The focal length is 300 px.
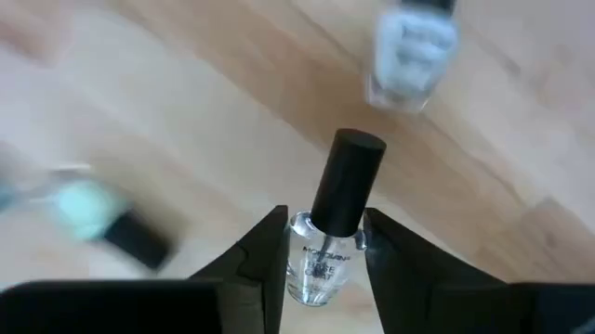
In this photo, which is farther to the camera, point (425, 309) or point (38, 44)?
point (38, 44)

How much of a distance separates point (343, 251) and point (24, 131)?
0.482 feet

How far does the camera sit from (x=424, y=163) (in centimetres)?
12.2

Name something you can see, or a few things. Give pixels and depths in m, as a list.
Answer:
- pale bottle (412, 46): 0.101 m
- black cap (327, 231): 0.088 m

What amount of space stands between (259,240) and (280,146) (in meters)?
0.055

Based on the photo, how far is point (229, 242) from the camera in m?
0.146

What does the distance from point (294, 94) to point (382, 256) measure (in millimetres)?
67

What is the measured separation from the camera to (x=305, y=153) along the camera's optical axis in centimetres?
12.5

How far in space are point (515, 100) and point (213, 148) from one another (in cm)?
11.9

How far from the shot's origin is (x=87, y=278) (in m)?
0.163

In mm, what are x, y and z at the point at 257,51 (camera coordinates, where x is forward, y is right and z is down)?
(111, -15, -43)

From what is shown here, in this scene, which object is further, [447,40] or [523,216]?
[523,216]

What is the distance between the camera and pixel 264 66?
0.371 ft

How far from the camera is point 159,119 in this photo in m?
0.125

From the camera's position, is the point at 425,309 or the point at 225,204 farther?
the point at 225,204

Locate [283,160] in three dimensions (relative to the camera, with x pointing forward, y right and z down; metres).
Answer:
(0.127, -0.006, -0.003)

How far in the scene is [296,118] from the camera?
120 millimetres

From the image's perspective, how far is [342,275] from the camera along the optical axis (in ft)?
0.306
